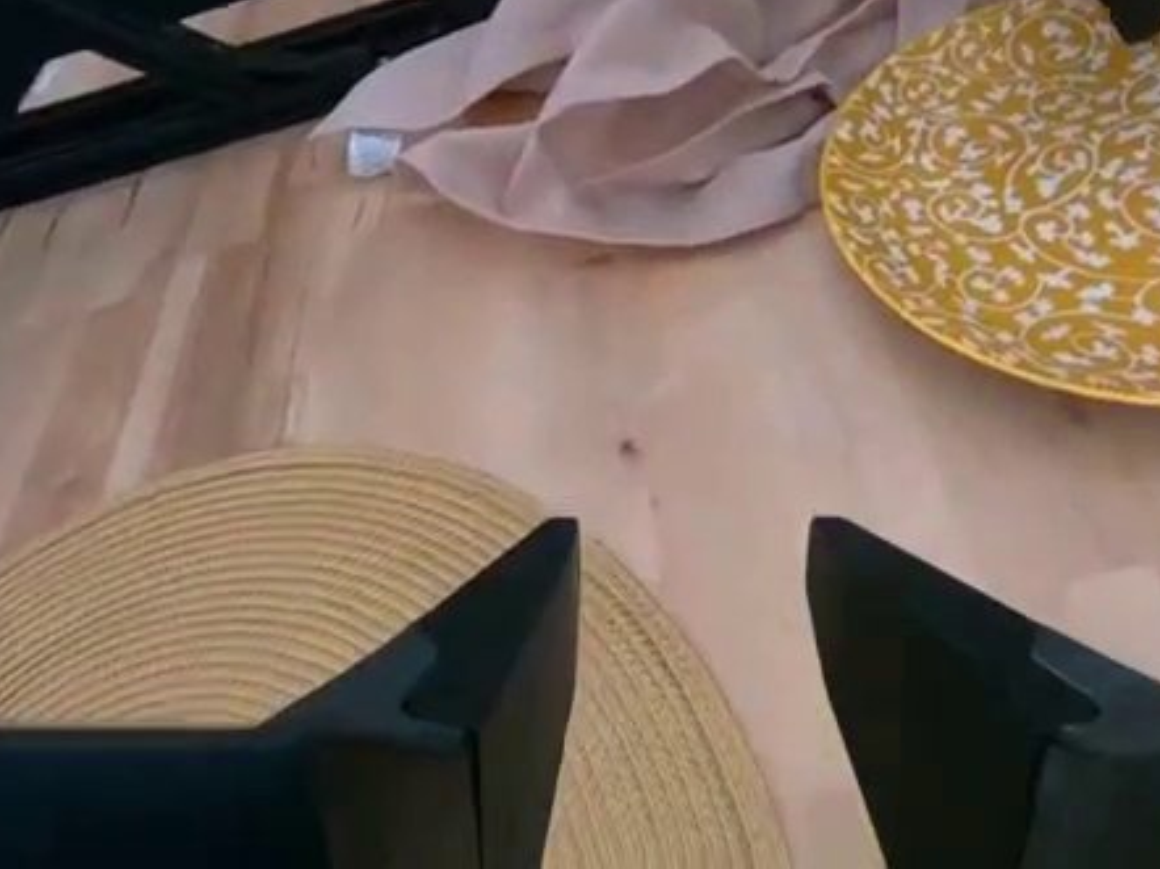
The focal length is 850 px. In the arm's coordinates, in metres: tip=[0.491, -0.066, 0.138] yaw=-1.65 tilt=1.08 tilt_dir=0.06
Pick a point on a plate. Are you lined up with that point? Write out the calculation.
Plate: at (1140, 216)
Where the gripper would land, going straight down: (790, 823)
Gap right in the image ≈ 0.146 m
Gap up in the image ≈ 0.182 m
Image right, in the arm's axes = (cos(yaw), sin(yaw)) = (cos(-1.65), sin(-1.65)) = (-0.079, -0.997)
Image up, in the arm's axes = (-sin(yaw), cos(yaw)) = (0.997, -0.079)
Move = gap right × image right + gap up × image up = 0.146 × (-0.079, -0.997) + 0.182 × (0.997, -0.079) = (0.170, -0.160) m
Target = tip + move = (0.491, -0.066) + (0.170, -0.160) = (0.661, -0.226) m
Length of the move = √(0.170² + (-0.160)²) = 0.233 m
Lined up (within 0.02 m)? 0.233 ≥ 0.02, so no
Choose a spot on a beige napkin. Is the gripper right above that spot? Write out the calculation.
Beige napkin: at (691, 32)
Where the gripper would land, going straight down: (790, 823)
Gap right in the image ≈ 0.004 m
Gap up in the image ≈ 0.262 m
Image right, in the arm's axes = (cos(yaw), sin(yaw)) = (cos(-1.65), sin(-1.65)) = (-0.079, -0.997)
Image up, in the arm's axes = (-sin(yaw), cos(yaw)) = (0.997, -0.079)
Move = gap right × image right + gap up × image up = 0.004 × (-0.079, -0.997) + 0.262 × (0.997, -0.079) = (0.261, -0.025) m
Target = tip + move = (0.491, -0.066) + (0.261, -0.025) = (0.752, -0.091) m
Length of the move = √(0.261² + (-0.025)²) = 0.262 m
Lined up (within 0.02 m)? 0.262 ≥ 0.02, so no
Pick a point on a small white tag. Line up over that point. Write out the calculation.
Small white tag: at (376, 145)
Where the gripper would land, going straight down: (790, 823)
Gap right in the image ≈ -0.158 m
Gap up in the image ≈ 0.310 m
Image right, in the arm's axes = (cos(yaw), sin(yaw)) = (cos(-1.65), sin(-1.65)) = (-0.079, -0.997)
Image up, in the arm's axes = (-sin(yaw), cos(yaw)) = (0.997, -0.079)
Move = gap right × image right + gap up × image up = -0.158 × (-0.079, -0.997) + 0.310 × (0.997, -0.079) = (0.322, 0.133) m
Target = tip + move = (0.491, -0.066) + (0.322, 0.133) = (0.813, 0.067) m
Length of the move = √(0.322² + 0.133²) = 0.348 m
Already lined up (within 0.02 m)? 0.348 ≥ 0.02, so no
